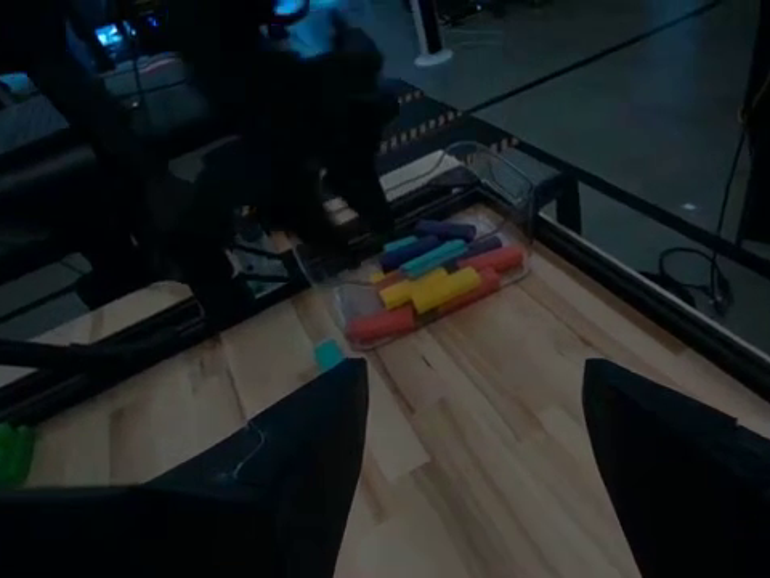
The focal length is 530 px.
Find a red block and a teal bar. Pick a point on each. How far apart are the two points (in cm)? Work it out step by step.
Red block: pixel (387, 323), depth: about 56.7 cm
Teal bar: pixel (422, 264), depth: about 59.8 cm
Gap in the image plane: about 7.6 cm
Depth gap = 59.8 - 56.7 = 3.1 cm
Distance = sqrt(gap in the image plane^2 + depth gap^2) = sqrt(7.6^2 + 3.1^2) = 8.2 cm
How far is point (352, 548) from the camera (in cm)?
40.6
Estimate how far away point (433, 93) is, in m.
3.409
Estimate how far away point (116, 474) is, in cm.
51.0
